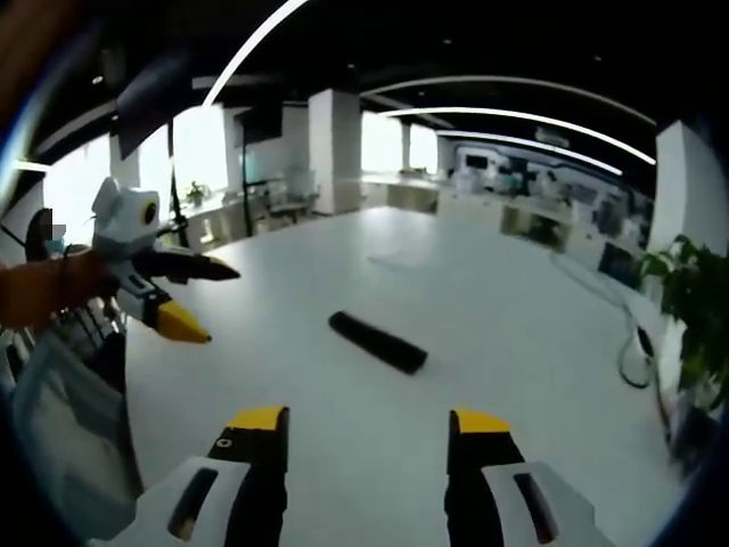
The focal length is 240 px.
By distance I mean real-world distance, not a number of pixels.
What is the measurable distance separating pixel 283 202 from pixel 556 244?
345.4cm

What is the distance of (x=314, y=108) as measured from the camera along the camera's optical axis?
2931 mm

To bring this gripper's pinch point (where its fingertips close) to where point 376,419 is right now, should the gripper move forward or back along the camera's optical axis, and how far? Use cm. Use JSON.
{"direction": "forward", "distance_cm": 9.9}

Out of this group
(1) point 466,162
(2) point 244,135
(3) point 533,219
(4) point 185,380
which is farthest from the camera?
(1) point 466,162

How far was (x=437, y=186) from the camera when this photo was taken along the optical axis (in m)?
2.793

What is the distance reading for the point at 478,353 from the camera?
0.307 m

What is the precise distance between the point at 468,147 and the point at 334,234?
5048mm

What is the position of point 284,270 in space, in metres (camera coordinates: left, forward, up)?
(0.186, 0.529, 0.052)

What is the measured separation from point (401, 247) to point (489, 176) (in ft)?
13.328

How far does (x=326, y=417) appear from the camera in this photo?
228mm

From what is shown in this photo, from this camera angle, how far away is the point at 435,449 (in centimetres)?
19.4

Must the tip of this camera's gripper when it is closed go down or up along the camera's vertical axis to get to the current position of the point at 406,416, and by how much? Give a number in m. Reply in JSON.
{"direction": "down", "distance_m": 0.075}

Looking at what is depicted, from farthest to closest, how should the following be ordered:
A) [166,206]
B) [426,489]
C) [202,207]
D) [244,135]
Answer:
[202,207] → [244,135] → [166,206] → [426,489]

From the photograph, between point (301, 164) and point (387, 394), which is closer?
point (387, 394)

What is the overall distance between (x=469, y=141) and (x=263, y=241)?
5.219m

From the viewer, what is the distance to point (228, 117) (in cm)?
220.6

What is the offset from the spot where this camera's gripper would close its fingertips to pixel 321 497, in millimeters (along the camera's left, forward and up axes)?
(49, 23, -121)

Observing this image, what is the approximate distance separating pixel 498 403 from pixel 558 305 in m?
0.342

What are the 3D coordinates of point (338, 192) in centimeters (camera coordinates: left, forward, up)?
(40.4, 339.8, 152.5)

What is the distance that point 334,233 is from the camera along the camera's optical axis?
78.6cm

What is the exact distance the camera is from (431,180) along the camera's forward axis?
3.453 meters

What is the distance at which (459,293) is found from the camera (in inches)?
17.72

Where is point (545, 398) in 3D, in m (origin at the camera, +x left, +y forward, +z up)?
(-0.233, 0.227, -0.136)

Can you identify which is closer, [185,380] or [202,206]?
[185,380]

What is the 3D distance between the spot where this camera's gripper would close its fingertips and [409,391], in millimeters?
149

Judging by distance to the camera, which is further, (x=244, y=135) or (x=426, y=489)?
(x=244, y=135)

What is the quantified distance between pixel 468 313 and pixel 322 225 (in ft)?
2.147
